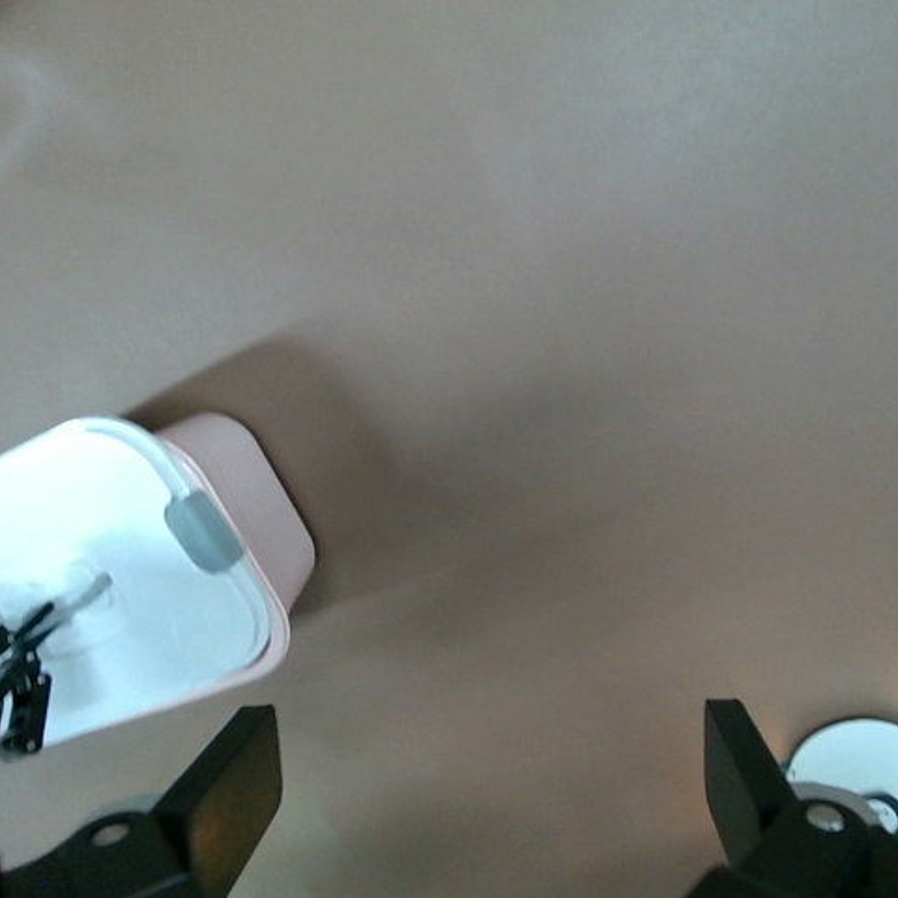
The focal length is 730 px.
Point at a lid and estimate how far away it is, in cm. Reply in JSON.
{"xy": [90, 519], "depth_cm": 57.9}
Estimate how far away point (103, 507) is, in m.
0.573
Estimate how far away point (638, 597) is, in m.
0.719
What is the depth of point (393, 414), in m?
0.675
